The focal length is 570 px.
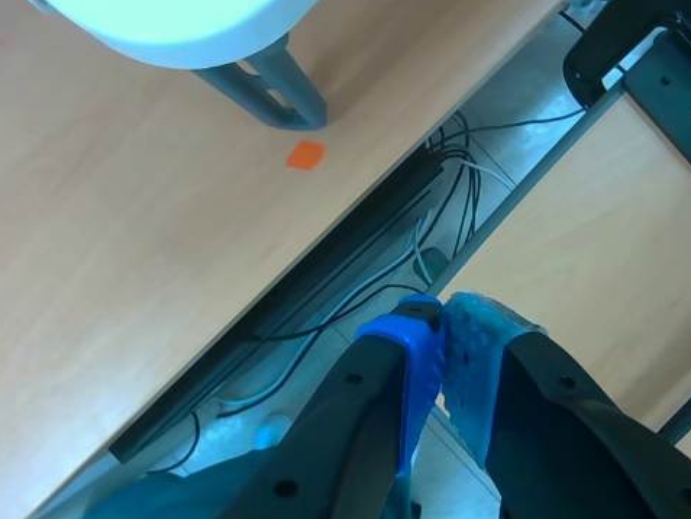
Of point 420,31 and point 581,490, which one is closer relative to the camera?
point 581,490

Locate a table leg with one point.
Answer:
(264, 84)

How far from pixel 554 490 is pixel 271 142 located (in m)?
0.365

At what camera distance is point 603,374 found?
0.371m

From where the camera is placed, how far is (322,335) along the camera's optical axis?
1141 millimetres

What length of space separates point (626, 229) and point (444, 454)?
0.854 metres

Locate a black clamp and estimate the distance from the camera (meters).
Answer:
(661, 21), 0.361 meters

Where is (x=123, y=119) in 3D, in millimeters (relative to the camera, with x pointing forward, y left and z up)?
(432, 159, 100)

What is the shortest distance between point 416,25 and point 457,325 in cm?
32.7

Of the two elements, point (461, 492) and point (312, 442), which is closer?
point (312, 442)

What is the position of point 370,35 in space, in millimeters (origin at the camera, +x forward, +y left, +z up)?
(403, -18, 154)

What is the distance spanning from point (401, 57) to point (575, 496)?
367mm

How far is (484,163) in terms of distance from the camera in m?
1.020

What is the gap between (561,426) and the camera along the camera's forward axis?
3.16 inches

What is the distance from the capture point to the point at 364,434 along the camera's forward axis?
7.9cm

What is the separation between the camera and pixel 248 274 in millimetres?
426

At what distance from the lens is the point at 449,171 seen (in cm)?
104.2

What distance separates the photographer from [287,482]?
6.8cm

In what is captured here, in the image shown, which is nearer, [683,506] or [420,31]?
[683,506]
